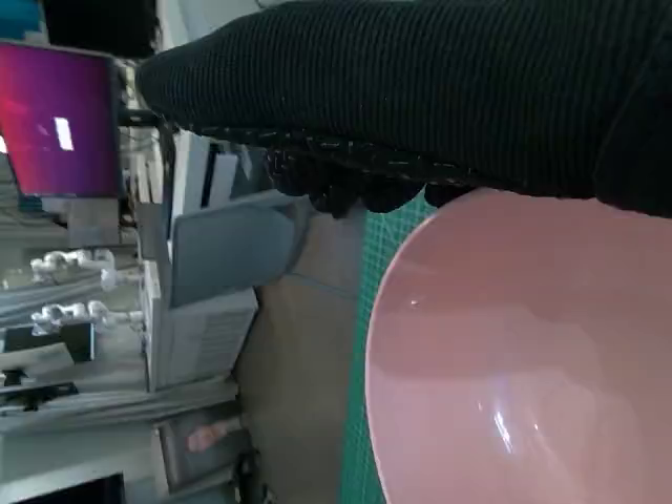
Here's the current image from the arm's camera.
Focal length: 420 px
Report the point-to-point distance between the bowl near (524, 356) and the point at (387, 452). If something is missing from the image, reply "N/A".
=> 2.4 inches
depth of the point at (557, 478)
=> 5.6 inches
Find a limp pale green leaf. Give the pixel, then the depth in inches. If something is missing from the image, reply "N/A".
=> N/A
Can you estimate how far the point at (405, 396) is from the point at (460, 468)?
=> 1.3 inches
